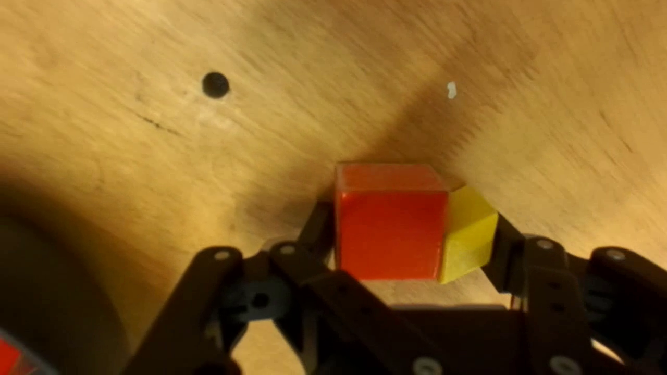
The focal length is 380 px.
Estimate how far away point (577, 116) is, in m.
0.151
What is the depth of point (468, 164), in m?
0.156
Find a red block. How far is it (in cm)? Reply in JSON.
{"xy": [393, 235], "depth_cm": 13.3}
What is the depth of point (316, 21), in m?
0.130
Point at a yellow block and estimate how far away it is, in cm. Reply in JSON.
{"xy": [469, 237], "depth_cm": 13.7}
